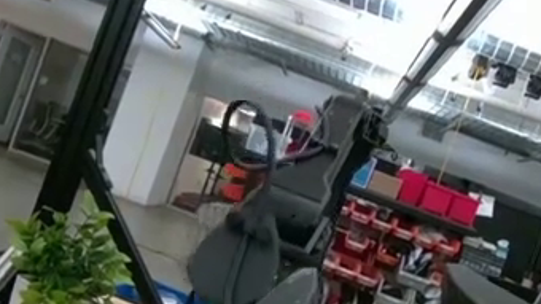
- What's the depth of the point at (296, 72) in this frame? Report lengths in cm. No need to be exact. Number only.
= 532
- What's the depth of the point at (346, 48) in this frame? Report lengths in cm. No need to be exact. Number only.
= 491
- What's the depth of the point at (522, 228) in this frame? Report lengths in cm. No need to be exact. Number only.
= 421
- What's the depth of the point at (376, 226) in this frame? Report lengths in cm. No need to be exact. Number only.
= 258
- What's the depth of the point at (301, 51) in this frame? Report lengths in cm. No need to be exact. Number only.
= 507
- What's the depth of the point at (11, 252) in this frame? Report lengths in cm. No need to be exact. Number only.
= 69
